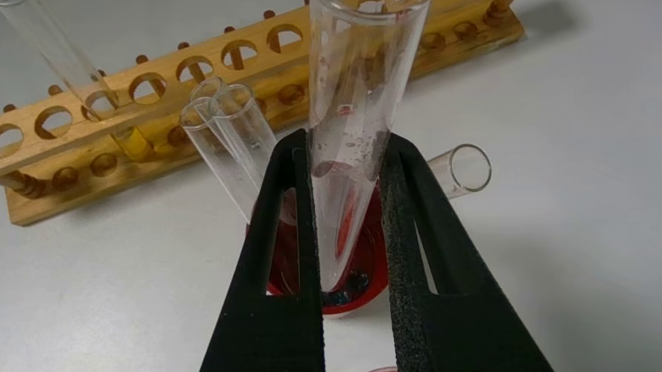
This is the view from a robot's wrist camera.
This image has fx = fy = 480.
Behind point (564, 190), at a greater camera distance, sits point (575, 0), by 5.6 cm.
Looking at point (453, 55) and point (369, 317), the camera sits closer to point (369, 317).
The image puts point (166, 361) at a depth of 31.5 cm.
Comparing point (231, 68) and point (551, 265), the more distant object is point (551, 265).
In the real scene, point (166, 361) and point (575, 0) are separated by 42.8 cm, point to point.
